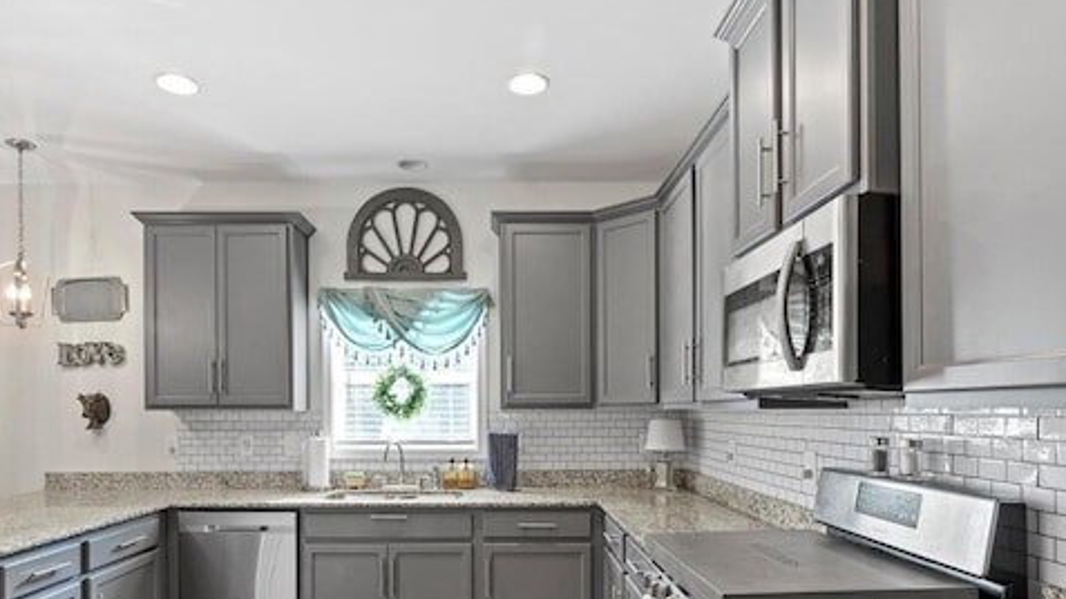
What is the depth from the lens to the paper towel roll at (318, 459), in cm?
441.4
